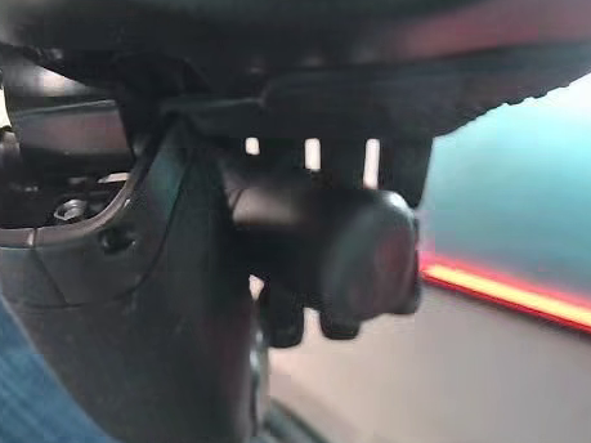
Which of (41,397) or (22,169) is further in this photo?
(41,397)

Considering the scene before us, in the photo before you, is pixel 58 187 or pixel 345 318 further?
pixel 345 318

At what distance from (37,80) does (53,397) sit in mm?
124

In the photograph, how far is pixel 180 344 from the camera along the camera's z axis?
65mm

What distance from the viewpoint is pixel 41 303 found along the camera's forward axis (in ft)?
0.186

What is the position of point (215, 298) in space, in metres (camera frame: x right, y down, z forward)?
(-0.015, 0.014, 0.070)

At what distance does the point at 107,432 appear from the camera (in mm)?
73

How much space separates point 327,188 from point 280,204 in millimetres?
11

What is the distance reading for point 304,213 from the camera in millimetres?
82

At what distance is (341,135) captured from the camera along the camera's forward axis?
7.0 centimetres

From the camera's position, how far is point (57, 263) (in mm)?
53

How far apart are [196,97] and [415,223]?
2.37 inches

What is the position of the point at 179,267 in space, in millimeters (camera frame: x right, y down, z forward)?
(-19, 7, 61)

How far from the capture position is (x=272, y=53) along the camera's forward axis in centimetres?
5.1

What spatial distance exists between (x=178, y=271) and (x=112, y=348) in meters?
0.017

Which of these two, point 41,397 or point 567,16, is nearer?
point 567,16

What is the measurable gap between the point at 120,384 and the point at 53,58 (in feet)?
0.171

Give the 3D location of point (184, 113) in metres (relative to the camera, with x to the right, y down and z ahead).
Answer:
(-0.017, -0.016, 0.062)

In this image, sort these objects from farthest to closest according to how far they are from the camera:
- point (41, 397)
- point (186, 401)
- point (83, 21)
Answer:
1. point (41, 397)
2. point (186, 401)
3. point (83, 21)

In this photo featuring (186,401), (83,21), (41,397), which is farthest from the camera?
(41,397)

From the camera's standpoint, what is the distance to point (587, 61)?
0.056m

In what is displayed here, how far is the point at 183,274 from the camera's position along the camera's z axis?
0.062m

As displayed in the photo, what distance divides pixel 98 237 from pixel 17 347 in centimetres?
10.4
